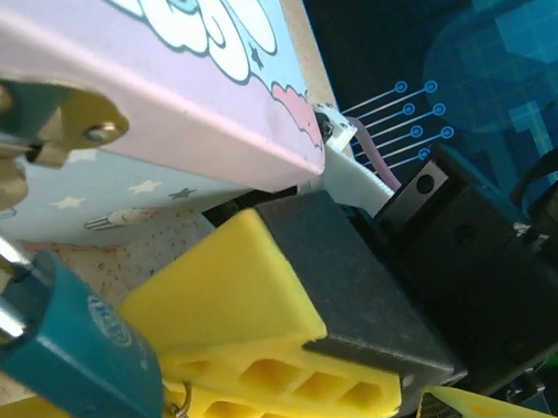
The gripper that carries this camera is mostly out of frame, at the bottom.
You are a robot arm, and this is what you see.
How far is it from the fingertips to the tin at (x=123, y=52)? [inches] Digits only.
2.9

